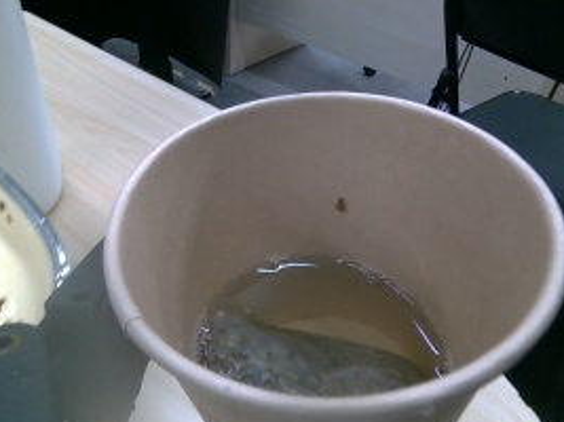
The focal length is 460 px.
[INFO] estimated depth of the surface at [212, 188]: 98 millimeters
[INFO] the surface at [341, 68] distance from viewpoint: 2128 millimeters
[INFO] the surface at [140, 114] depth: 445 millimeters
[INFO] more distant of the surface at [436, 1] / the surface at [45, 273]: the surface at [436, 1]
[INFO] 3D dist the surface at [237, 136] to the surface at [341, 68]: 2150 millimeters
